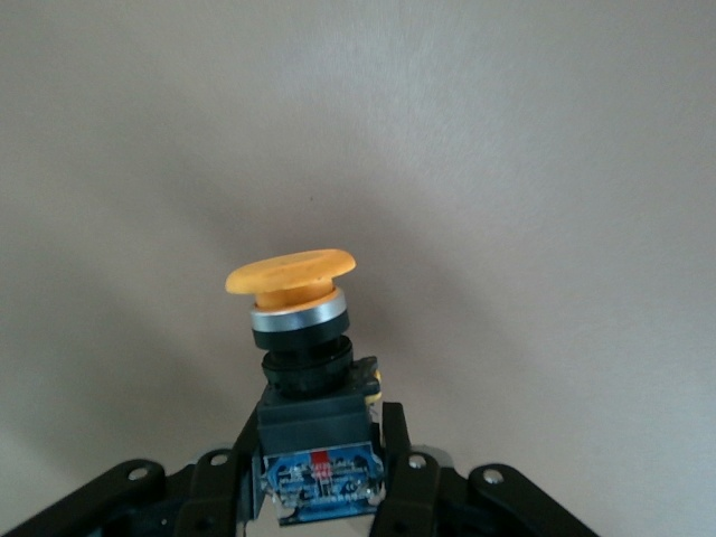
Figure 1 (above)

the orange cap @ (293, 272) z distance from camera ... 124 millimeters
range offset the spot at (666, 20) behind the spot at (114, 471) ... 93 millimeters
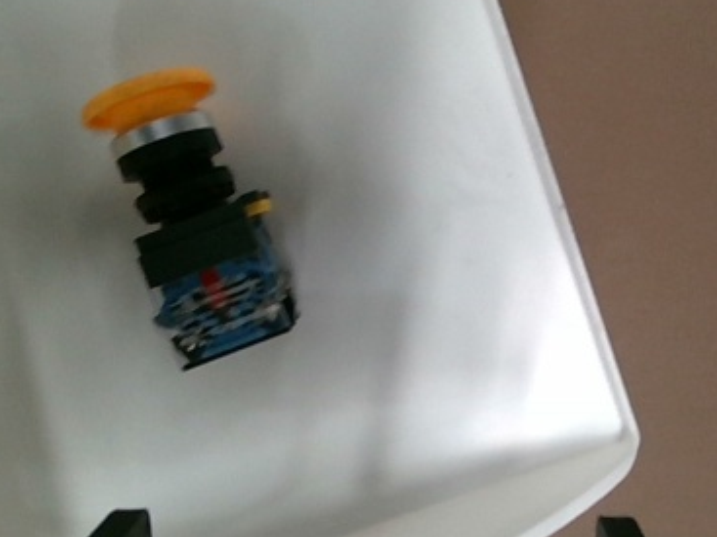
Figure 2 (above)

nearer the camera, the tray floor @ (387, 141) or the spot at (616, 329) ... the tray floor @ (387, 141)
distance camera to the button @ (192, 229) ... 214 millimeters
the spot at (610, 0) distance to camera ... 441 millimeters
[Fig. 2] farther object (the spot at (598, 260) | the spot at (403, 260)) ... the spot at (598, 260)
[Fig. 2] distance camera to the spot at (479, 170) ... 239 millimeters
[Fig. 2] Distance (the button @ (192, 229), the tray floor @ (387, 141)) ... 67 millimeters
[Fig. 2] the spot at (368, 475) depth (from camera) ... 240 millimeters
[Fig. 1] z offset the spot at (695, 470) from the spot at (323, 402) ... 139 millimeters
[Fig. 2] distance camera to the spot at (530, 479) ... 232 millimeters
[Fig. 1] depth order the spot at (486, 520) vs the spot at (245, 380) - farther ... the spot at (245, 380)
